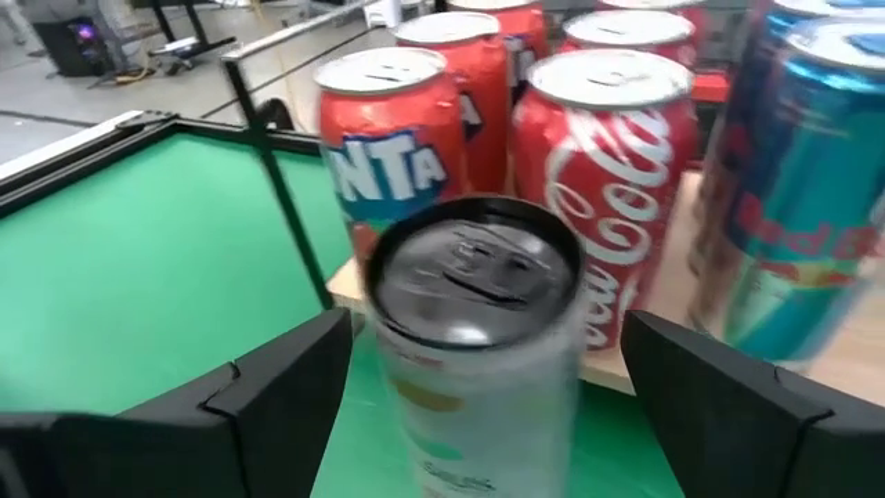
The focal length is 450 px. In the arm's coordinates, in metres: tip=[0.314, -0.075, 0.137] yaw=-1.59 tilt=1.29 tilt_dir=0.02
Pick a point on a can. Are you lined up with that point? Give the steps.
Can: at (483, 332)
Spot straight below the gripper: (491, 327)
Gap right in the image ≈ -0.002 m
Gap up in the image ≈ -0.014 m
Image right, in the arm's axes = (cos(yaw), sin(yaw)) = (cos(-1.59), sin(-1.59)) = (-0.019, -1.000)
Image up, in the arm's axes = (-sin(yaw), cos(yaw)) = (1.000, -0.019)
Move = gap right × image right + gap up × image up = -0.002 × (-0.019, -1.000) + (-0.014) × (1.000, -0.019) = (-0.014, 0.002) m
New position = tip + move = (0.314, -0.075) + (-0.014, 0.002) = (0.300, -0.073) m
Distance to move = √((-0.014)² + 0.002²) = 0.014 m
Lined up (within 0.02 m)? 0.014 < 0.02, so yes
